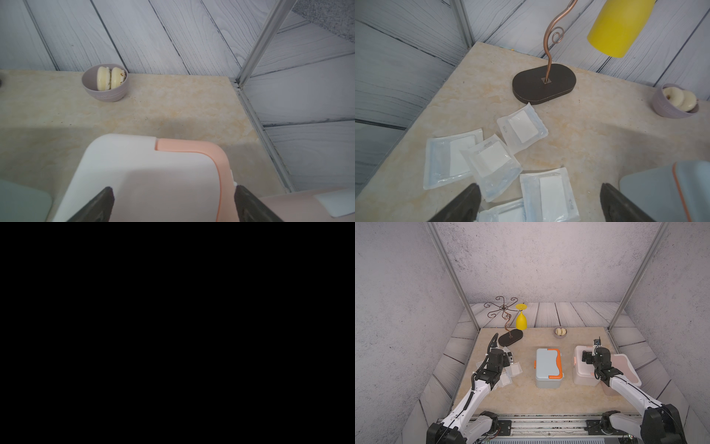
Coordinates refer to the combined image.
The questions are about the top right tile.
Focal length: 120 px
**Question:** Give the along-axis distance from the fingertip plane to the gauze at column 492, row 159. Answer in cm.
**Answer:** 13.7 centimetres forward.

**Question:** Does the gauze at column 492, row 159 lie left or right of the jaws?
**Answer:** Going by the photo, left.

